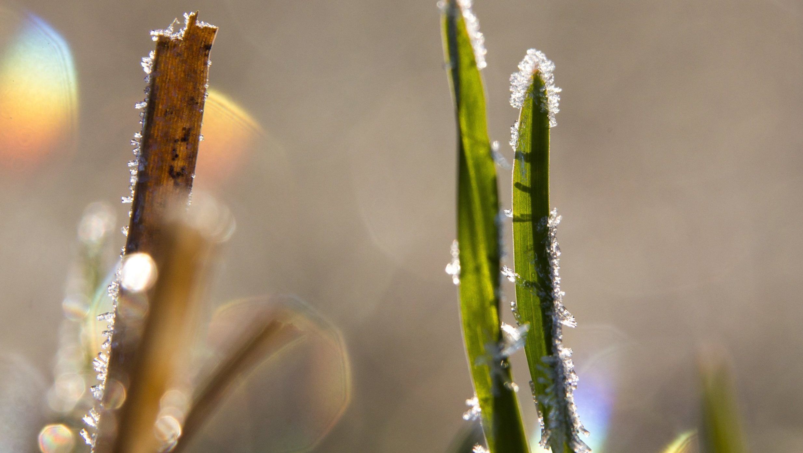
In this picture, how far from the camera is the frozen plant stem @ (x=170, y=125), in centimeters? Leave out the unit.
4.9
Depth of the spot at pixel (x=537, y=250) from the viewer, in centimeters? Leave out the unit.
5.0
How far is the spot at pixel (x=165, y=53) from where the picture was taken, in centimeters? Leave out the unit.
5.1
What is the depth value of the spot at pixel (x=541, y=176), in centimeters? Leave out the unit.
5.0
